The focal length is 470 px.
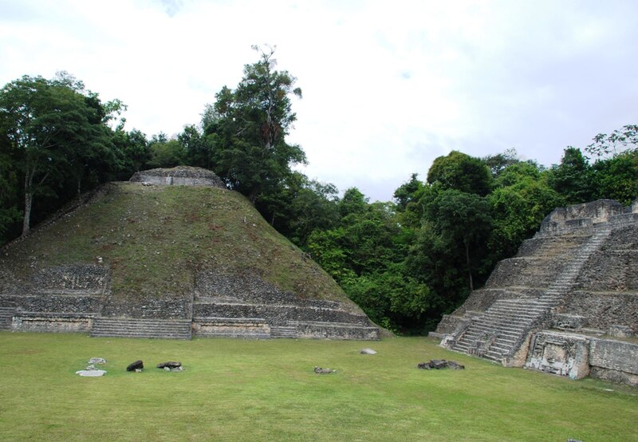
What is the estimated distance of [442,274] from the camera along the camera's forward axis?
24094 millimetres

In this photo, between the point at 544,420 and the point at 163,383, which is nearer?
the point at 544,420

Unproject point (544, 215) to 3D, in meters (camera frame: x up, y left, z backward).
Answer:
(0.25, -10.94, -22.78)

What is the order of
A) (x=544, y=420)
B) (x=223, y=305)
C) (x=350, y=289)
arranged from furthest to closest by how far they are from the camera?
(x=350, y=289) → (x=223, y=305) → (x=544, y=420)

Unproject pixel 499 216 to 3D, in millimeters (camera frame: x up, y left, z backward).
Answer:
(212, -8749, -22719)

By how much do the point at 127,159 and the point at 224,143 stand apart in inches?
275

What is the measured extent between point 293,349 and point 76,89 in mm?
20992

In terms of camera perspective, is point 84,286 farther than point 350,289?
No

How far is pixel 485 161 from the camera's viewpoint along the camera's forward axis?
47656mm

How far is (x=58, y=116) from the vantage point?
70.2 feet

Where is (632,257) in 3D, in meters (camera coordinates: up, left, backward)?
(-1.18, -10.18, -15.22)

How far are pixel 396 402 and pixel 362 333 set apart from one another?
37.7 feet

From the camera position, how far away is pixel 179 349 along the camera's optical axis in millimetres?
15211

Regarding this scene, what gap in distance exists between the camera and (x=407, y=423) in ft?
24.6

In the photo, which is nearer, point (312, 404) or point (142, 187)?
point (312, 404)

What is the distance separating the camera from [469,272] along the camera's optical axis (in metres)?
23.3

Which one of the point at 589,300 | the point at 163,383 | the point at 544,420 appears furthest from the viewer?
the point at 589,300

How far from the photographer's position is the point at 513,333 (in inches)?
591

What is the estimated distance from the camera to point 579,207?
20.6 m

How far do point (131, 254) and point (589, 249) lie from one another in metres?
19.8

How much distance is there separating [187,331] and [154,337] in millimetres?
1229

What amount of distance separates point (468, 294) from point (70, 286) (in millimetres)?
18325

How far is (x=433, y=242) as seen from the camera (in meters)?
23.4
